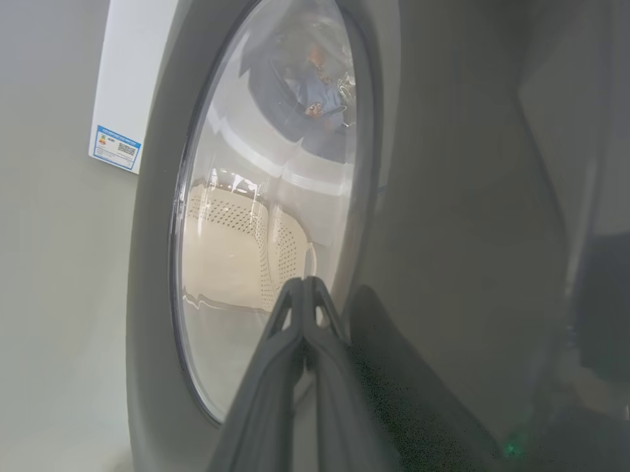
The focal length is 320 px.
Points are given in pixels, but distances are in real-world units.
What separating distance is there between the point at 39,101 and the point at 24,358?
0.451 m

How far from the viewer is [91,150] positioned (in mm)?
537

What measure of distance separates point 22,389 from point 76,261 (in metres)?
0.205

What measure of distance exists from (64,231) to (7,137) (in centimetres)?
18.9

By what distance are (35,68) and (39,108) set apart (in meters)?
0.076

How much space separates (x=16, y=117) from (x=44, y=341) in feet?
1.295

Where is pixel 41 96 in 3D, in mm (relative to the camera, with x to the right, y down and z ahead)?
(-506, -258, 564)

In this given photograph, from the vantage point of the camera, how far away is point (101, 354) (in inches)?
20.59

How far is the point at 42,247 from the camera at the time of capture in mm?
521

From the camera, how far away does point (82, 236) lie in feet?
1.832

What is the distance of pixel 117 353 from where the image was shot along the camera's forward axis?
53.2cm

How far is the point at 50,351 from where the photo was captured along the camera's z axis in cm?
48.9

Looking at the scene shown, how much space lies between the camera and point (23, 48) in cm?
54.8

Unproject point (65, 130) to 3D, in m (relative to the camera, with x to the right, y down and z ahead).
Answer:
(-0.465, -0.197, 0.577)

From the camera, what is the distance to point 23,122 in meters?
0.546

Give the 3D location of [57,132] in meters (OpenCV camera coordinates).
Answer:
(-0.478, -0.193, 0.573)

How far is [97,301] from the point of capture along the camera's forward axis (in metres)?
0.544
